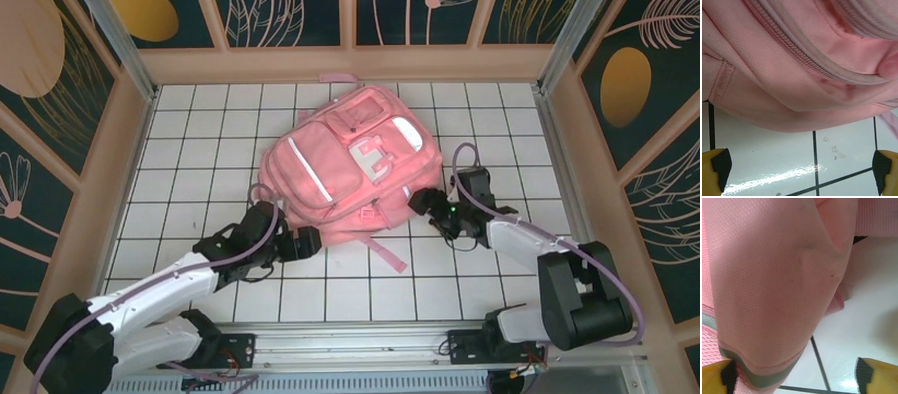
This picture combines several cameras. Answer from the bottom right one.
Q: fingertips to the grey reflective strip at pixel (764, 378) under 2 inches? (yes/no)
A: yes
